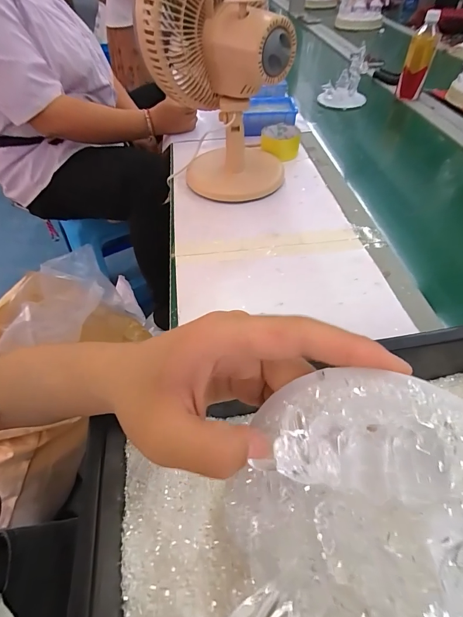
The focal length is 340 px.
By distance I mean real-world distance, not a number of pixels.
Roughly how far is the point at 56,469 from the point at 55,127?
76.4 centimetres

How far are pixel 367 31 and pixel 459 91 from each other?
3.141 ft

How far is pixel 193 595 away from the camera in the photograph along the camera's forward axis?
0.233 metres

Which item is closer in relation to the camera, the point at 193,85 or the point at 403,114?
the point at 193,85

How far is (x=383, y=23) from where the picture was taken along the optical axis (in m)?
1.541

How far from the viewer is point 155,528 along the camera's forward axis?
0.818 feet

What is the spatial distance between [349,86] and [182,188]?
0.638 m

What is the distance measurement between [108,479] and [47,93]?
2.524ft

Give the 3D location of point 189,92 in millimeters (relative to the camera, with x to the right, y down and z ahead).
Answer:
(-71, -367, 567)

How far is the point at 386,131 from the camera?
0.931m

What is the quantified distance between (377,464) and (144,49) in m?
0.621

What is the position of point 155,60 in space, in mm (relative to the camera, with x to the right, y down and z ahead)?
(-114, -373, 502)

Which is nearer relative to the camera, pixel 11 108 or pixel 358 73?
pixel 11 108

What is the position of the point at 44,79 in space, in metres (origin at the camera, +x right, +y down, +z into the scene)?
(-0.383, -0.468, 0.682)

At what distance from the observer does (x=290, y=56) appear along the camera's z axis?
0.472 meters

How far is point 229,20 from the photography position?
0.466 meters

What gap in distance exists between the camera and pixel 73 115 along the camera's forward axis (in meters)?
0.768

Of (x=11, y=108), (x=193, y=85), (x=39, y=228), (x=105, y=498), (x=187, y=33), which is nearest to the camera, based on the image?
(x=105, y=498)

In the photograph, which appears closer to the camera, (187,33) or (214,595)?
(214,595)

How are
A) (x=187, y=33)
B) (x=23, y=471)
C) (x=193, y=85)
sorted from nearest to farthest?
(x=187, y=33), (x=193, y=85), (x=23, y=471)

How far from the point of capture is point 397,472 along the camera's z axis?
4.88 inches

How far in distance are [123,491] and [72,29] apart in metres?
0.968

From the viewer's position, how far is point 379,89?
1038 millimetres
